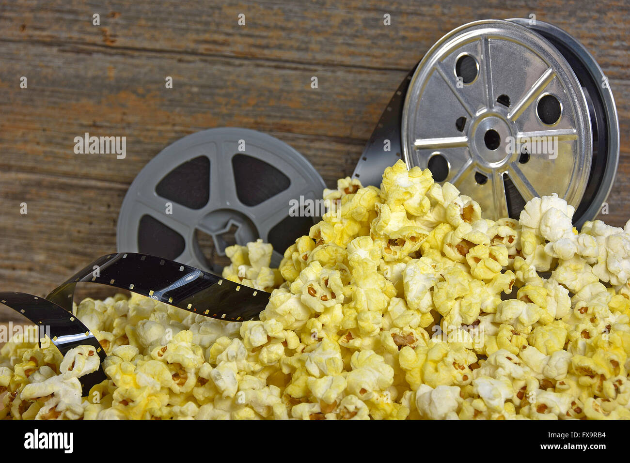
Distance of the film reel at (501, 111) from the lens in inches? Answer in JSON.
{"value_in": 12.5}

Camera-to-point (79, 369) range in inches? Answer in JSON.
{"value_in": 10.4}

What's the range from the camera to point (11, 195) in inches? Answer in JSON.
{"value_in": 17.1}

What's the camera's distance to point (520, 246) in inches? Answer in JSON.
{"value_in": 11.5}

